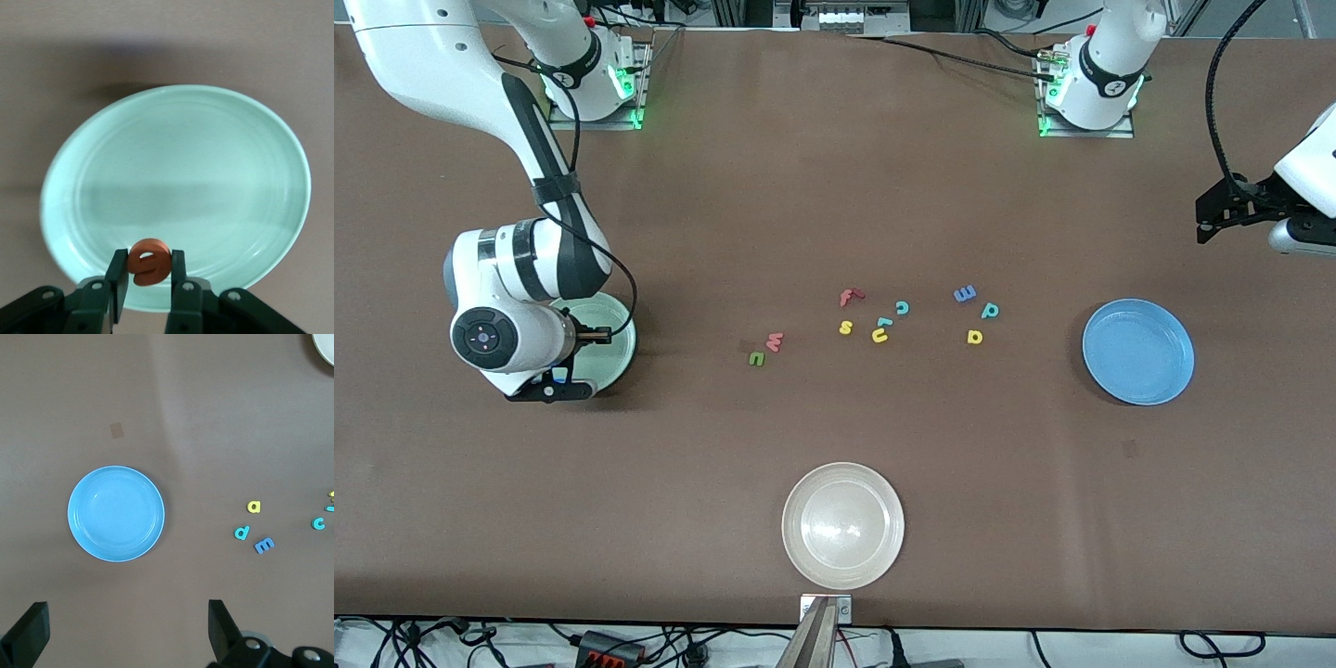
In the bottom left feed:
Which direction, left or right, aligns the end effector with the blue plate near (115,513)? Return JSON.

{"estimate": "left"}

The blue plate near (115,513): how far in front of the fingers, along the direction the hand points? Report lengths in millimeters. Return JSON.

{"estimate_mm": 407}

